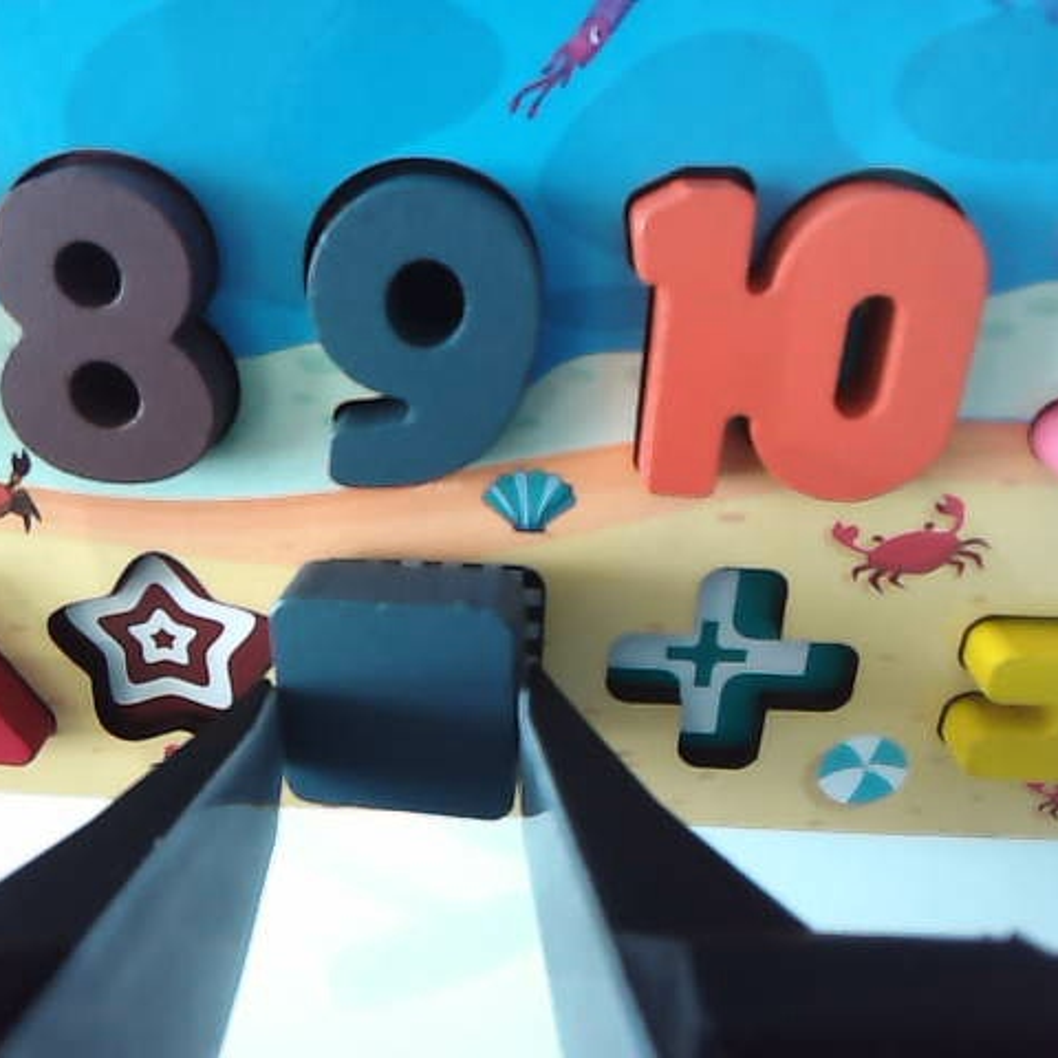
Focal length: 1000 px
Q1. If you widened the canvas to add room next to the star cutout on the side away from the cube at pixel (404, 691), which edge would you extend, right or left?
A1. left

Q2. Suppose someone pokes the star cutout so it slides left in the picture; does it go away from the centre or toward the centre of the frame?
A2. away from the centre

